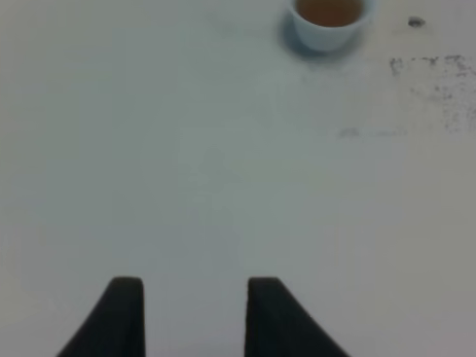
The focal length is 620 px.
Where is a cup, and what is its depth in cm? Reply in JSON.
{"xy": [323, 39], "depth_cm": 40.3}
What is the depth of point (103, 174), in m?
0.38
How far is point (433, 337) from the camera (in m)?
0.32
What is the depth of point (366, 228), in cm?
35.6
